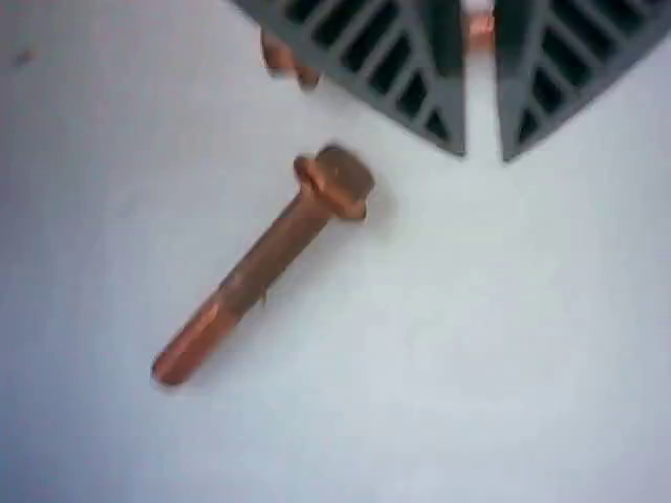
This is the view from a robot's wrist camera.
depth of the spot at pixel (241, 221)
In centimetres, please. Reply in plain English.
It's about 23.9 centimeters away.
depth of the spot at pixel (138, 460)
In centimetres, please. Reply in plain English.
It's about 21.5 centimeters away.
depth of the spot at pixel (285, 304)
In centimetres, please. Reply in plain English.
It's about 23.5 centimeters away.
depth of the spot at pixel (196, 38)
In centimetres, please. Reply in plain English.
It's about 25.0 centimeters away.
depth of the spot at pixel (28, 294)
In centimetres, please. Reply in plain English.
It's about 22.3 centimeters away.
